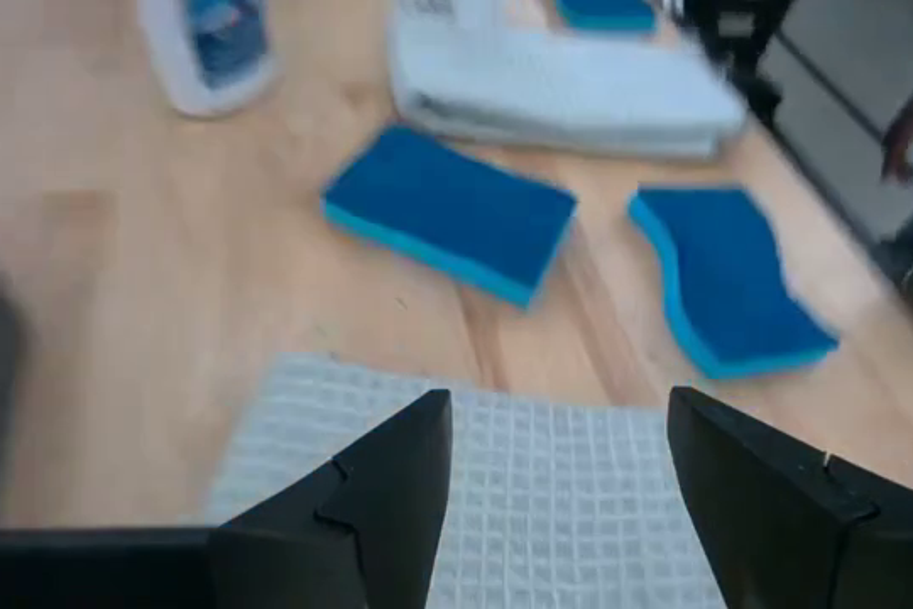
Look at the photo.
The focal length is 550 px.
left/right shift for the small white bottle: Left 6 inches
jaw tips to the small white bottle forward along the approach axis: 7 inches
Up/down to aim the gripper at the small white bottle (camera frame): Up
